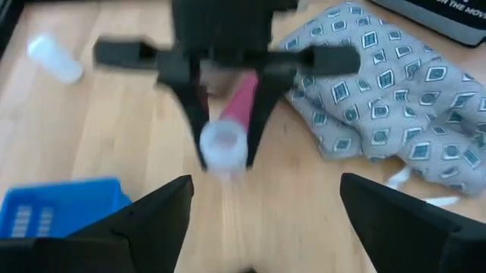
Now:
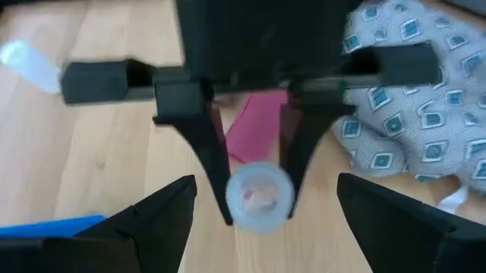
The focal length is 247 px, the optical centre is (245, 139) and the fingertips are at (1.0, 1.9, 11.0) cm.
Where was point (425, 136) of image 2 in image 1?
[374, 124]
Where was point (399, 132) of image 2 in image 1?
[355, 120]
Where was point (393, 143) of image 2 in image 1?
[352, 131]
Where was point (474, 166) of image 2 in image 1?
[409, 148]
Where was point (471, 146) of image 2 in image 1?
[407, 133]
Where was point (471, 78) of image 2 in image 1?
[412, 80]
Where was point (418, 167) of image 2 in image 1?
[369, 149]
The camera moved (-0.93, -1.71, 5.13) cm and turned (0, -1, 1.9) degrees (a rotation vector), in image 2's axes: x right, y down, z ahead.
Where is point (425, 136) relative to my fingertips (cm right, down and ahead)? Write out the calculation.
In image 1: (374, 124)
Lens distortion: small
With the camera's turn undone = (374, 124) rotated by (0, 1, -1.9) degrees = (379, 119)
Disparity in x = 379 − 425 = -46 px
Pixels from centre = 379 − 245 = 134 px
Depth = (focal length × move right − pixels from centre × move ahead) / disparity = (247 × (-0.93) − 134 × 5.13) / (-46) = (-229.71 − 687.42) / (-46) = -917.13 / (-46) = 19.9 cm
Right of the camera ≈ 14.8 cm
Down from the camera ≈ -0.3 cm
Offset = (right, down, depth) − fingertips = (14.8, -0.3, 19.9) − (1.0, 1.9, 11.0) = (13.8, -2.2, 8.9) cm
Would closing now pinch that exact spot? no
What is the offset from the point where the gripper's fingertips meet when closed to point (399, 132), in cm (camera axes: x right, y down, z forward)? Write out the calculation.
In image 1: (355, 120)
Lens distortion: small
With the camera's turn undone = (355, 120) rotated by (0, 1, -1.9) degrees = (360, 116)
Disparity in x = 360 − 399 = -39 px
Pixels from centre = 360 − 245 = 115 px
Depth = (focal length × move right − pixels from centre × move ahead) / disparity = (247 × (-0.93) − 115 × 5.13) / (-39) = (-229.71 − 589.95) / (-39) = -819.66 / (-39) = 21.0 cm
Right of the camera ≈ 13.3 cm
Down from the camera ≈ -0.6 cm
Offset = (right, down, depth) − fingertips = (13.3, -0.6, 21.0) − (1.0, 1.9, 11.0) = (12.3, -2.5, 10.0) cm
Would closing now pinch that exact spot? no
